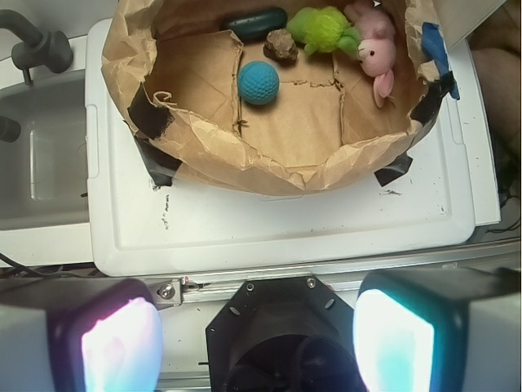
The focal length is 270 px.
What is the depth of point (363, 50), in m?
0.248
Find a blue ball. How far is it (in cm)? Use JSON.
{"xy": [258, 79], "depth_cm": 24.7}
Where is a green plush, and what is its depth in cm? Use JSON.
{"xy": [325, 30], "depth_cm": 24.3}
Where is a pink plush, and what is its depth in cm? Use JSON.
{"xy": [376, 55], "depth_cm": 24.8}
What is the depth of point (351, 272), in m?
0.268
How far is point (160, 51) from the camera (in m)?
0.289
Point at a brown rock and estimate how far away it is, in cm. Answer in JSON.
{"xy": [280, 48], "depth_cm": 26.2}
